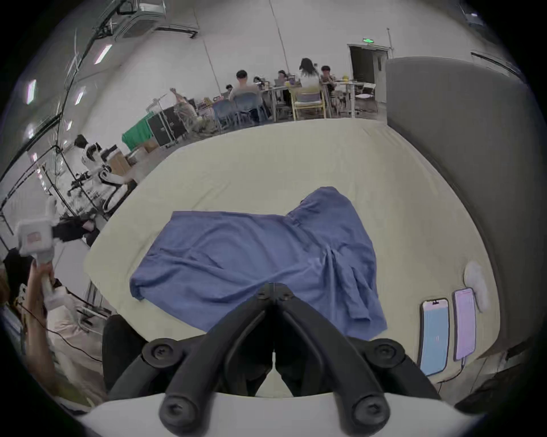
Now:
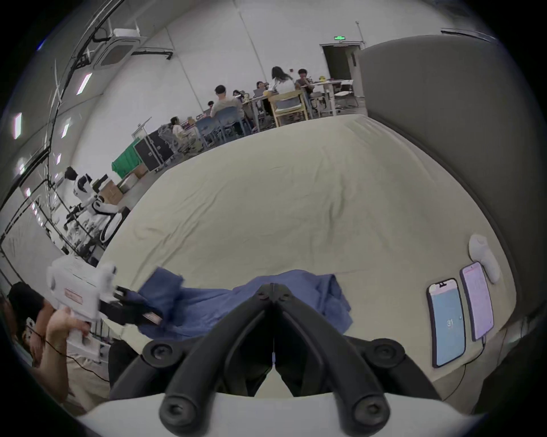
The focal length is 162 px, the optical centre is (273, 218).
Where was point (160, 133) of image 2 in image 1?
[176, 110]
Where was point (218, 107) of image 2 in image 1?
[237, 92]
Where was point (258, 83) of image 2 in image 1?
[280, 72]
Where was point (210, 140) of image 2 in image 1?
[224, 123]
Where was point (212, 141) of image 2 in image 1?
[227, 124]
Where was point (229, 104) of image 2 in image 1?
[249, 90]
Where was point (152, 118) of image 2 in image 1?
[168, 95]
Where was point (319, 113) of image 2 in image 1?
[338, 112]
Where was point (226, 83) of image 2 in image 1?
[247, 68]
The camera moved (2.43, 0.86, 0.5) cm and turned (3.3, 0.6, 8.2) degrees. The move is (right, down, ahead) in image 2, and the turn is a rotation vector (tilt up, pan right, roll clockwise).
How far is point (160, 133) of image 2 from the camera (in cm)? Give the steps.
Same point in image 1: (176, 110)
Lens distortion: too large to triangulate
Depth ≈ 278.7 cm
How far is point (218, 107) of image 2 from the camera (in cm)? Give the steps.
Same point in image 1: (237, 92)
Lens distortion: too large to triangulate
Depth ≈ 236.8 cm
